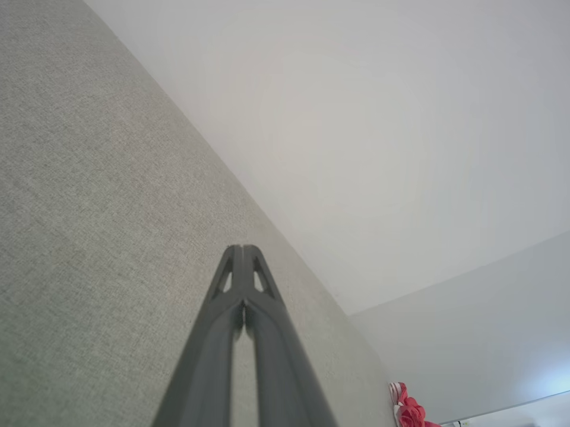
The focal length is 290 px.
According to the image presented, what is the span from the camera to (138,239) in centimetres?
21.4

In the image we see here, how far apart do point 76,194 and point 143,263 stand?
2.67 inches

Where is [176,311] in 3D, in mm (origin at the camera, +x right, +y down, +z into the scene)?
(-82, 74, 213)

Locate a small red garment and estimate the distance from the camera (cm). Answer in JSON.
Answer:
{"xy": [409, 411], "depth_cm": 54.5}

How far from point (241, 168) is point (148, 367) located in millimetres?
486

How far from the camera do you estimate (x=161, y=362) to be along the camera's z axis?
0.611 feet

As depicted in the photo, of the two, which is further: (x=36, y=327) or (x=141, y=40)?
(x=141, y=40)

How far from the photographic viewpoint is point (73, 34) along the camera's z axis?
281mm

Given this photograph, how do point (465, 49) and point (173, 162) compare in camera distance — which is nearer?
point (173, 162)

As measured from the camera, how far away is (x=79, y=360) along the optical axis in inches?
5.78

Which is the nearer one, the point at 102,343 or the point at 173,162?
the point at 102,343

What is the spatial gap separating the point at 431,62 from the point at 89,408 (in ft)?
1.923

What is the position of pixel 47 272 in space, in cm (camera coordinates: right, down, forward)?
(-13.6, 3.4, 15.0)

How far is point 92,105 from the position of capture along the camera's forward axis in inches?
9.67

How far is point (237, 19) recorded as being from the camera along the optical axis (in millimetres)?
473

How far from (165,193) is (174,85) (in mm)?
349

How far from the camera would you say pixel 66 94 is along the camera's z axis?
22.4 centimetres

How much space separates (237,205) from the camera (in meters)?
0.389
